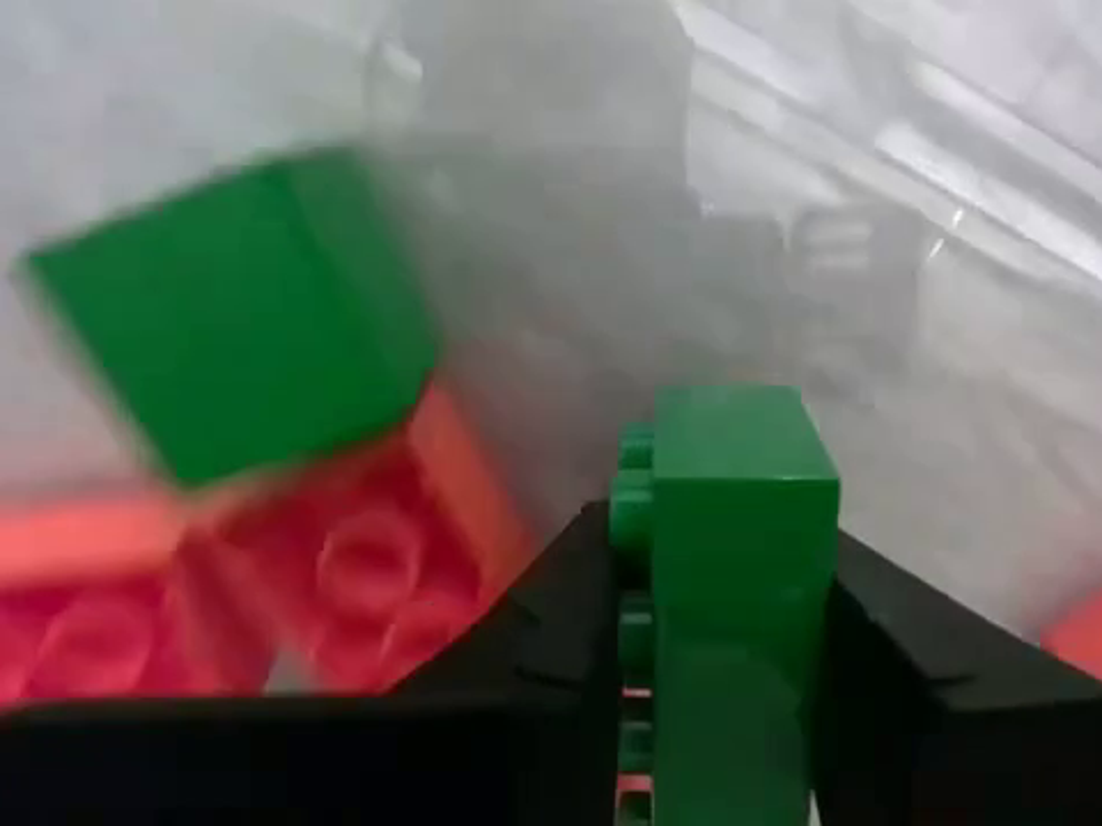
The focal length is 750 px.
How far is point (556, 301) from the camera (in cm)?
10.9
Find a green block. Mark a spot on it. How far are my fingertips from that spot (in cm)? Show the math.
Where the fingertips would meet: at (691, 543), depth ≈ 10.9 cm
Green block: at (233, 297), depth ≈ 7.8 cm
Forward = object depth - fingertip depth = 7.8 - 10.9 = -3.1 cm
Right of the fingertips ≈ -5.1 cm
Down from the fingertips ≈ -3.1 cm
Straight-line distance = √(forward² + right² + down²) = √((-3.1)² + (-5.1)² + (-3.1)²) = 6.7 cm
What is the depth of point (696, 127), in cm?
10.2
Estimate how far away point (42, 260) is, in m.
0.076
